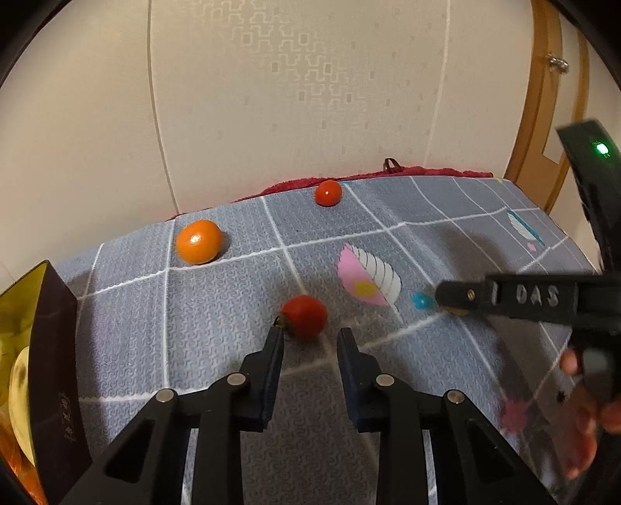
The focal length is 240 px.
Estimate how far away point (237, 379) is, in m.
0.077
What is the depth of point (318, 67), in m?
0.201
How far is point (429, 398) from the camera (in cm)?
6.8
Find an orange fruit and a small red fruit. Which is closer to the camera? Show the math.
Orange fruit: pixel (199, 241), depth ~ 17.3 cm
Small red fruit: pixel (302, 318), depth ~ 13.4 cm
Depths: 13.4 < 17.3
Answer: small red fruit
